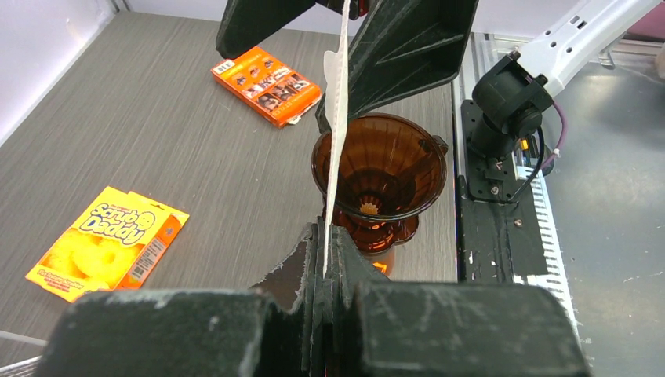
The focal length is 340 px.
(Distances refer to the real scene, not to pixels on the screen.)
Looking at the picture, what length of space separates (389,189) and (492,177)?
246 mm

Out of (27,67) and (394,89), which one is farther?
(27,67)

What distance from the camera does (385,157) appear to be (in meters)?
0.32

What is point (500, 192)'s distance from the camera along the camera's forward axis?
1.595 feet

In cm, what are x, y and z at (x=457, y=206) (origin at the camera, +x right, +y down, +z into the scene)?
(18.1, 2.5, 48.9)

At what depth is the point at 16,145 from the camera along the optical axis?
1.729ft

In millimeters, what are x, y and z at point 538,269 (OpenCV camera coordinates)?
(265, 103, 433)

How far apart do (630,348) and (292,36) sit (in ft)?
2.36

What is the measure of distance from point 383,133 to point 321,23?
49.7 centimetres

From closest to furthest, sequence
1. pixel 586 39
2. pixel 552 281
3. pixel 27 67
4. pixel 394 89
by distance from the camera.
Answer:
pixel 394 89 → pixel 586 39 → pixel 552 281 → pixel 27 67

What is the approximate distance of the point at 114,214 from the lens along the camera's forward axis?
421 mm

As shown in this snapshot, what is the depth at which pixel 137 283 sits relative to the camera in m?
0.41

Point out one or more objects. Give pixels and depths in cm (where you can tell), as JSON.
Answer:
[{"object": "filter", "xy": [336, 118]}, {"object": "dripper", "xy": [379, 169], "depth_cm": 32.4}]

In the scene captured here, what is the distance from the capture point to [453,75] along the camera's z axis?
17.7 centimetres

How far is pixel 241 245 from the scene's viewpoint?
0.45m

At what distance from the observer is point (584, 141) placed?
0.55 meters

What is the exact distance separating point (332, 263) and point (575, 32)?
43.9 centimetres

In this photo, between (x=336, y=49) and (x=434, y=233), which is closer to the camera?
(x=434, y=233)
